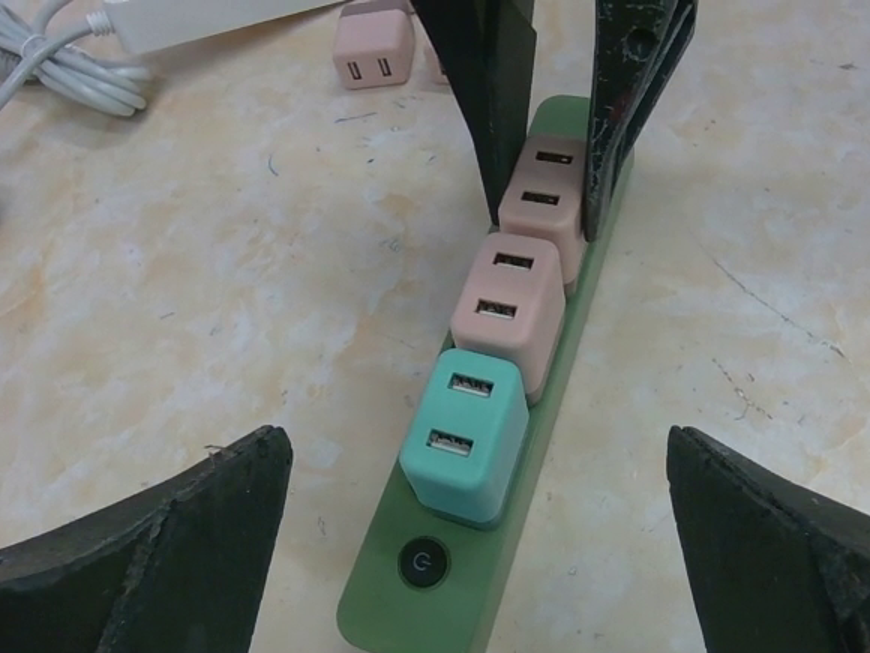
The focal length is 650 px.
Q1. Judging by the image, which way, down or up, should the teal plug near (462, 443) go to reach the pink plug near (374, 44)?
A1. up

Q2. Direction in the image for moving the teal plug near (462, 443) to the green socket strip? Answer up or down.
A2. down

Q3. How should the gripper move laterally to line up with the green socket strip: to the right or to the left?
A3. left

Q4. Looking at the image, is the pink plug near (374, 44) to the left or to the right of the gripper's fingertips?
A4. left

